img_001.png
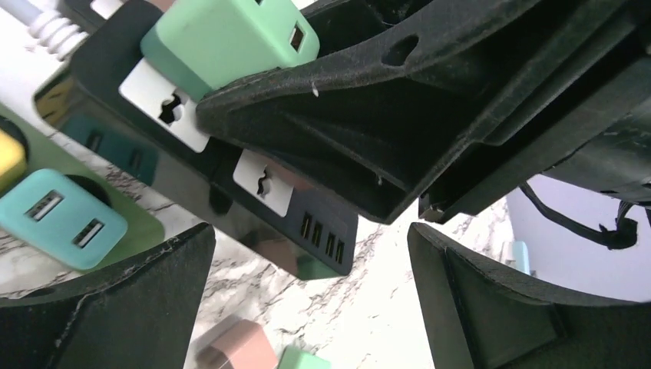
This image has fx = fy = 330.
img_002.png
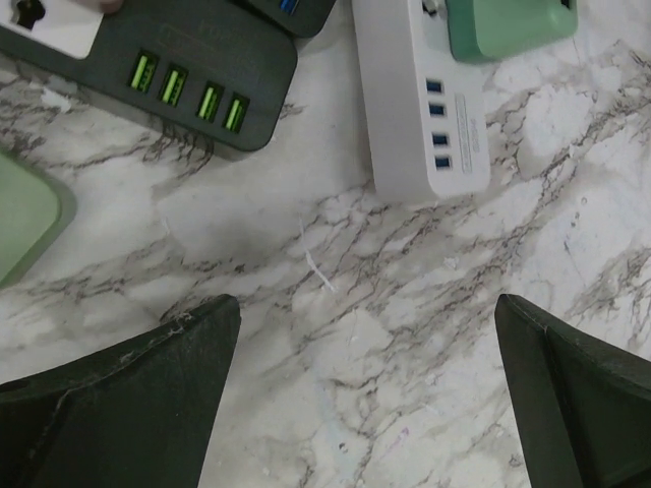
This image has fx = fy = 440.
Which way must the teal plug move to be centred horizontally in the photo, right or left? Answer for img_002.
left
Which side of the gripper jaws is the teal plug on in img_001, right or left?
left
